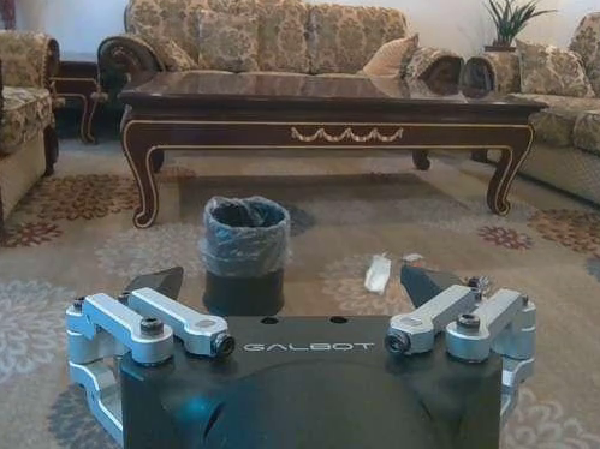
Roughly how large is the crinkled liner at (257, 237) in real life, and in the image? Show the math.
Actual size ≈ 21.7 cm
Opposite edges: (205, 237), (289, 237)
Size in the image = 289 - 205 = 84 px
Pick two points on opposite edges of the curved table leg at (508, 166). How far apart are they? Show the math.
Actual size ≈ 38.0 cm
Opposite edges: (494, 212), (521, 129)
Size in the image = sqrt((521 - 494)^2 + (212 - 129)^2) = 87 px
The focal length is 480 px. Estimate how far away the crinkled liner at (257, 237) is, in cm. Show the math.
Depth = focal length * actual size / size in the image = 480 * 21.7 / 84 = 124.0 cm
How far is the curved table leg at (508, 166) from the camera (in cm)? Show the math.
Depth = focal length * actual size / size in the image = 480 * 38.0 / 87 = 209.7 cm
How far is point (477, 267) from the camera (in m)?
1.610
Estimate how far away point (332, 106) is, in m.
1.795
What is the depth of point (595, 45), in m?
2.837
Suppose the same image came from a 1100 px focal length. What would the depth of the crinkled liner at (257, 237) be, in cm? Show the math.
Depth = focal length * actual size / size in the image = 1100 * 21.7 / 84 = 284.2 cm
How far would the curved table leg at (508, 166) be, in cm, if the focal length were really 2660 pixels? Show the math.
Depth = focal length * actual size / size in the image = 2660 * 38.0 / 87 = 1161.8 cm
